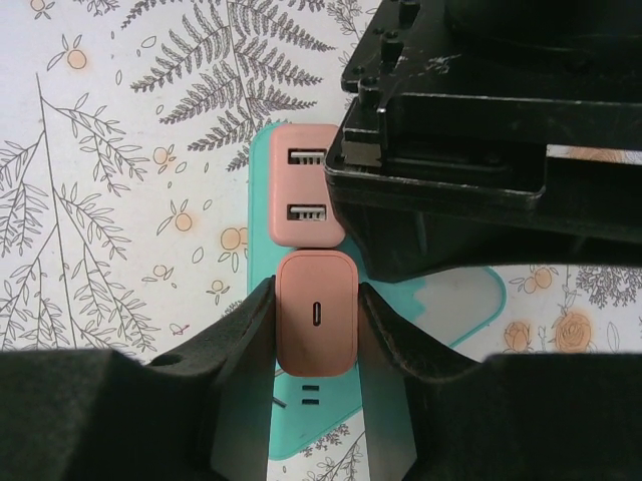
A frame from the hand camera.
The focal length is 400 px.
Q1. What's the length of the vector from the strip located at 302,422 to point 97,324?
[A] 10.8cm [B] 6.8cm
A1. [A] 10.8cm

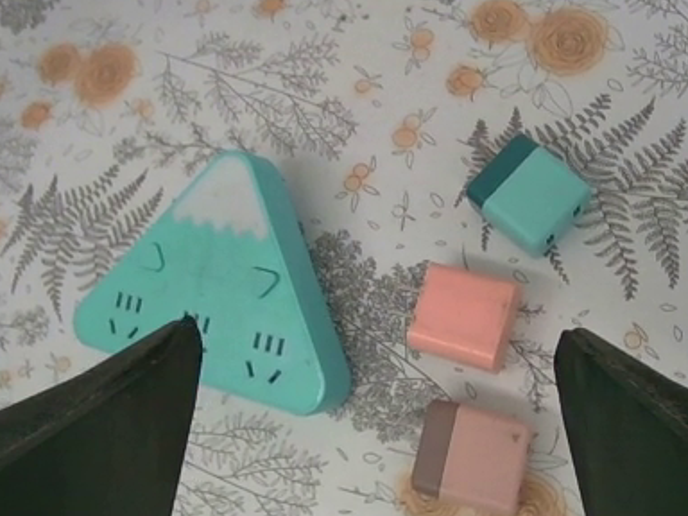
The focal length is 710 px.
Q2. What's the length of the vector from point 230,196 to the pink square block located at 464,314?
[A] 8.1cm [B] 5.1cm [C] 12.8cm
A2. [C] 12.8cm

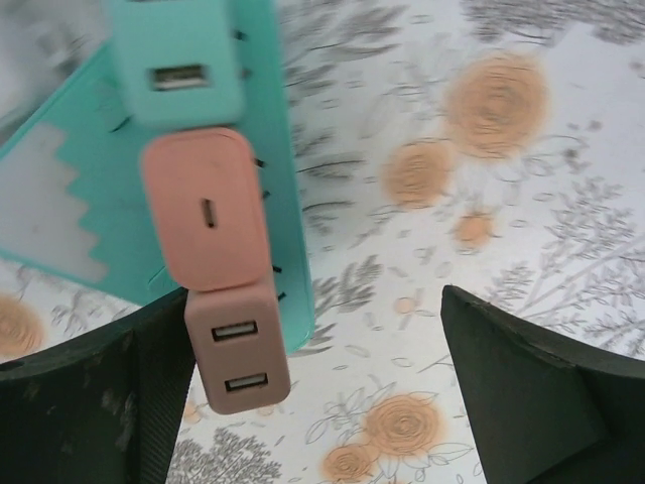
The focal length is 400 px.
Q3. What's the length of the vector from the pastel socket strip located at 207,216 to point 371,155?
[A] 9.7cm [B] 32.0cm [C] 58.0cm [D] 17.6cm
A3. [A] 9.7cm

